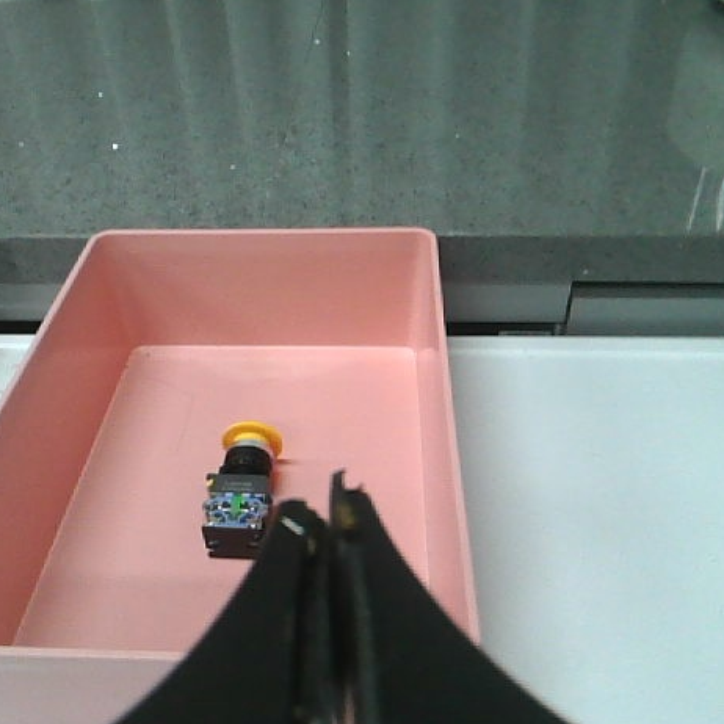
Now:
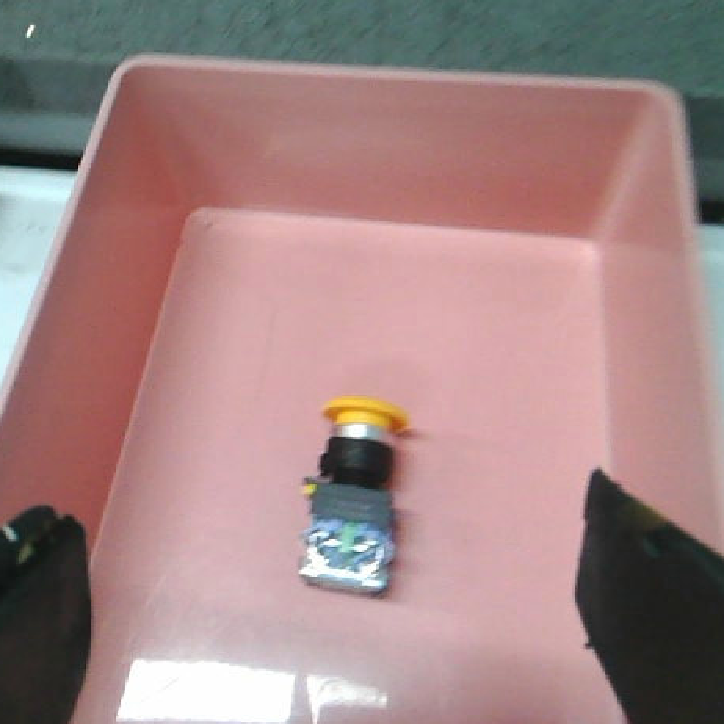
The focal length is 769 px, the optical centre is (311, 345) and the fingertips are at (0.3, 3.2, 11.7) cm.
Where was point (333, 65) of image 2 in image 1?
[230, 229]
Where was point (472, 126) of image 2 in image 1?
[318, 261]
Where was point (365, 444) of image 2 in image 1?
[251, 449]
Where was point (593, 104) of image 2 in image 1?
[386, 241]
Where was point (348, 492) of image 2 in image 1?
[237, 477]
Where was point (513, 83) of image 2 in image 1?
[337, 228]
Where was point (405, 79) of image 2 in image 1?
[274, 233]
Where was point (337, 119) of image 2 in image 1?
[234, 263]
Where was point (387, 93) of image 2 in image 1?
[264, 244]
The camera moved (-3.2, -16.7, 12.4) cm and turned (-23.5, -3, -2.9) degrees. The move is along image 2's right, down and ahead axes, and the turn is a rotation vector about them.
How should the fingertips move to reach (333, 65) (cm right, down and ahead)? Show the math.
In image 1: (230, 229)
Lens distortion: small
With the camera's turn undone = (230, 229) rotated by (23.5, 3, 2.9) degrees = (277, -139)
Disparity in y = -139 - 65 = -204 px
Pixels from centre = -139 - 345 = -484 px
Depth = (focal length * move down - pixels from centre * move ahead) / disparity = (769 * (-16.7) - (-484) * 12.4) / (-204) = (-12842.3 - (-6001.6)) / (-204) = -6840.7 / (-204) = 33.5 cm
Right of the camera = (x - centre x) * depth / focal length = (333 - 311) * 33.5 / 769 = 1.0 cm
Down from the camera = (y - centre y) * depth / focal length = (65 - 345) * 33.5 / 769 = -12.2 cm
Offset = (right, down, depth) - fingertips = (1.0, -12.2, 33.5) - (0.3, 3.2, 11.7) = (0.7, -15.4, 21.8) cm
Would closing now pinch that exact spot? no
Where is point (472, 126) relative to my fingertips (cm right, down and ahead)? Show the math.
In image 1: (318, 261)
Lens distortion: small
With the camera's turn undone = (318, 261) rotated by (23.5, 3, 2.9) degrees = (377, -93)
Disparity in y = -93 - 126 = -219 px
Pixels from centre = -93 - 345 = -438 px
Depth = (focal length * move down - pixels from centre * move ahead) / disparity = (769 * (-16.7) - (-438) * 12.4) / (-219) = (-12842.3 - (-5431.2)) / (-219) = -7411.1 / (-219) = 33.8 cm
Right of the camera = (x - centre x) * depth / focal length = (472 - 311) * 33.8 / 769 = 7.1 cm
Down from the camera = (y - centre y) * depth / focal length = (126 - 345) * 33.8 / 769 = -9.6 cm
Offset = (right, down, depth) - fingertips = (7.1, -9.6, 33.8) - (0.3, 3.2, 11.7) = (6.8, -12.8, 22.1) cm
Would closing now pinch that exact spot? no
